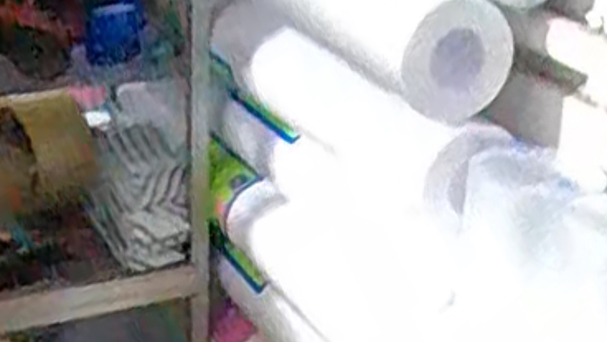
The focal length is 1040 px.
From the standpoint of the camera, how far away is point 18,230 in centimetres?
75.9

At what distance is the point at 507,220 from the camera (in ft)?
1.515

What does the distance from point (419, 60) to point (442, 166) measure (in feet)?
0.189

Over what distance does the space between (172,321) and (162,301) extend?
2.5 centimetres

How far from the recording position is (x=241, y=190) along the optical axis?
738 mm

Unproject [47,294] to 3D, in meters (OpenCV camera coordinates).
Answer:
(-0.183, 0.088, 0.757)

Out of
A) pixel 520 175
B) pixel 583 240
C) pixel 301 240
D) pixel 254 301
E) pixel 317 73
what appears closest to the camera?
pixel 583 240

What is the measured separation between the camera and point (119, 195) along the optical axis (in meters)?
0.793

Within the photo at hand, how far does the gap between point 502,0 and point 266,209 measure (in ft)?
0.920

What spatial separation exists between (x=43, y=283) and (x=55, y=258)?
3.1cm

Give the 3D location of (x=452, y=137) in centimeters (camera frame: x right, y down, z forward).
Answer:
(7.0, -1.5, 48.1)

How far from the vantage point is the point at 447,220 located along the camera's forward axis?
1.650 feet

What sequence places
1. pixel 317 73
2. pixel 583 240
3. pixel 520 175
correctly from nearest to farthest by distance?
pixel 583 240
pixel 520 175
pixel 317 73

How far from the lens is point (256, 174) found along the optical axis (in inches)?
28.52

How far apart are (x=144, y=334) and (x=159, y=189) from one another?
0.114 m

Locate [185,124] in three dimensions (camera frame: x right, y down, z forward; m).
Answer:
(-0.082, -0.032, 0.734)

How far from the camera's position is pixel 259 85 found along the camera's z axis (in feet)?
2.148

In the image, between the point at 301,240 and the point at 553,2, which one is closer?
the point at 553,2

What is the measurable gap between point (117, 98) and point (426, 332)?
0.431m

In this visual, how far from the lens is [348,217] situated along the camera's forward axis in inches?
24.27

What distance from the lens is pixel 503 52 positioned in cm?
48.1

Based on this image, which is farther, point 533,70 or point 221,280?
point 221,280

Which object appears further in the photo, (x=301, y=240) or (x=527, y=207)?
(x=301, y=240)
